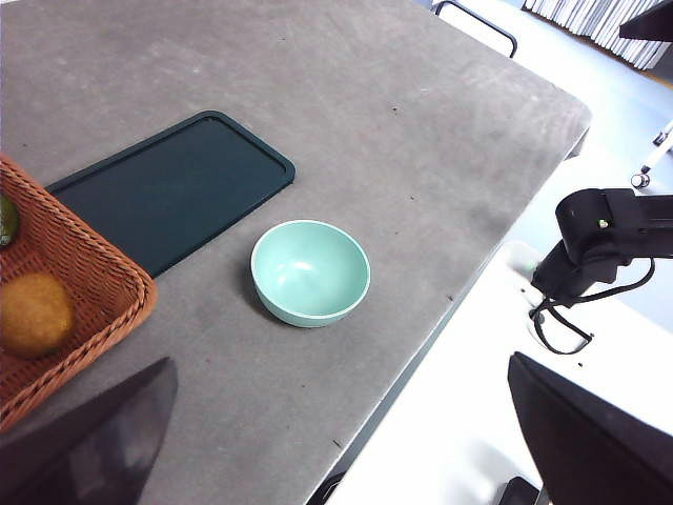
Input: Which way should the camera pan to push the green fruit at (x=7, y=209) further from the centre of the view, right or left?
[1] left [2] right
Output: 2
Input: Suppose the picture is shown in a mirror. Does the green fruit at (x=7, y=209) then appear on the left?
[1] no [2] yes
Output: 1
